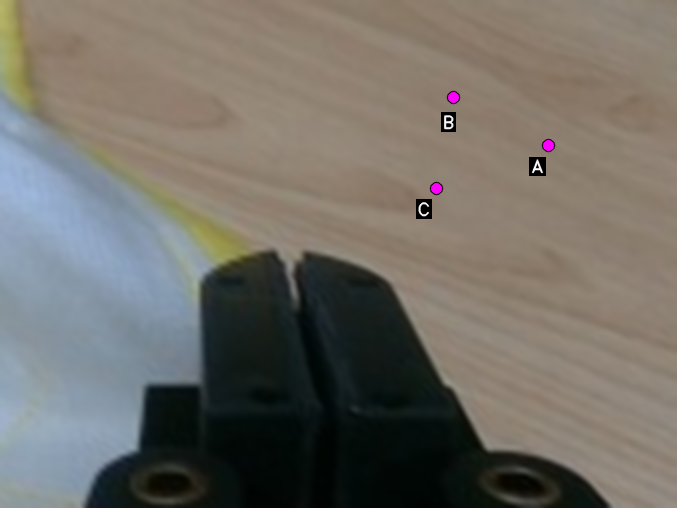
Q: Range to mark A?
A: about 9.6 inches
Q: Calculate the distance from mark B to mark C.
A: about 1.3 inches
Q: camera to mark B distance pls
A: about 9.7 inches
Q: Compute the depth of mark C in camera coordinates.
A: about 8.9 inches
